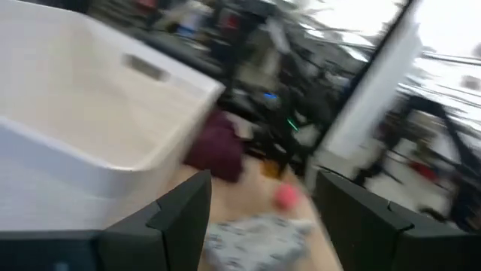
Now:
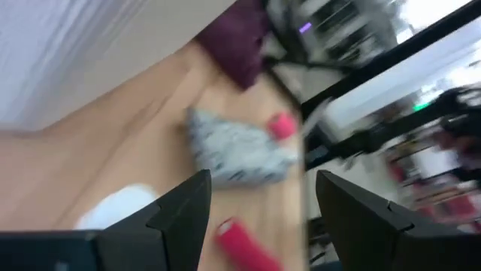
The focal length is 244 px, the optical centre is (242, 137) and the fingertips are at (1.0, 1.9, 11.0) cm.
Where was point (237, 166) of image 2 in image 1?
[257, 262]
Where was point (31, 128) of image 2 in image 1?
out of view
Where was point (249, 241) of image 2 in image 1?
out of view
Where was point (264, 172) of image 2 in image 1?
[287, 252]
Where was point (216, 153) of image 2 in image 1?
[232, 260]
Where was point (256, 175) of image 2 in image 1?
[279, 260]
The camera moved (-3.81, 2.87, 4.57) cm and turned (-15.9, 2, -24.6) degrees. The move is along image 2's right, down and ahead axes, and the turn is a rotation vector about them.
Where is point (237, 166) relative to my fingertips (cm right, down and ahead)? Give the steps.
In image 1: (257, 262)
Lens distortion: small
Corrected for the turn = (257, 262) rotated by (15.9, -2, 24.6) degrees = (213, 181)
Shift in x = 213 - 237 = -24 px
Pixels from centre = 213 - 242 = -29 px
Depth = (focal length · move right - pixels from centre · move ahead) / shift = (244 · (-3.81) - (-29) · 4.57) / (-24) = (-929.64 - (-132.53)) / (-24) = -797.11 / (-24) = 33.2 cm
Right of the camera = (x - centre x) · depth / focal length = (237 - 242) · 33.2 / 244 = -0.7 cm
Down from the camera = (y - centre y) · depth / focal length = (166 - 137) · 33.2 / 244 = 3.9 cm
From the fingertips = (right, down, depth) - fingertips = (-0.7, 3.9, 33.2) - (1.0, 1.9, 11.0) = (-1.7, 2.0, 22.2) cm
Between the fingers? no
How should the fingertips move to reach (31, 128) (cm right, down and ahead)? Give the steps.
In image 1: out of view, so can't triangulate
Depth ≈ 19.1 cm
Right of the camera ≈ -16.7 cm
Down from the camera ≈ -0.8 cm
From the fingertips = (right, down, depth) - fingertips = (-16.7, -0.8, 19.1) - (1.0, 1.9, 11.0) = (-17.7, -2.7, 8.1) cm
Between the fingers? no
